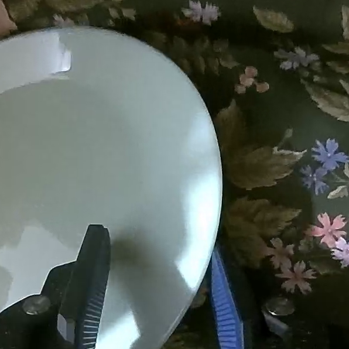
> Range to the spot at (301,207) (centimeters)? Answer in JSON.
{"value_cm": 15}
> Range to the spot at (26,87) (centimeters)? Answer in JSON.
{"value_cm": 16}
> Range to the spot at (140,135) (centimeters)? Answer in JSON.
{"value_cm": 14}
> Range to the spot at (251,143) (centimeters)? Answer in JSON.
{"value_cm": 16}
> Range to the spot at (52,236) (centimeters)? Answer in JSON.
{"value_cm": 14}
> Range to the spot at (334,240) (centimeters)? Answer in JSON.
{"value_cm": 14}
